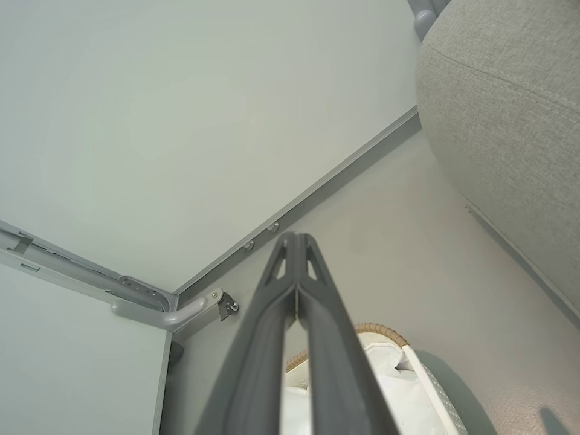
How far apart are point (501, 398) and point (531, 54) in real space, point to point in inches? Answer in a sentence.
Point (531, 54) lies at a distance from point (501, 398) of about 14.7 inches.
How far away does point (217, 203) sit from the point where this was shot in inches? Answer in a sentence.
Point (217, 203) is at a depth of 27.8 inches.
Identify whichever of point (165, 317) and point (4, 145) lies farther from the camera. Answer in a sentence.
Measured from the camera, the farther of point (165, 317) and point (4, 145) is point (165, 317).
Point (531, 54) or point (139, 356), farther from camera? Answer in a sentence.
Of point (531, 54) and point (139, 356), the one farther from the camera is point (139, 356).
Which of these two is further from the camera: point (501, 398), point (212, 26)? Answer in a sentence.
Out of point (501, 398) and point (212, 26), the one further from the camera is point (212, 26).
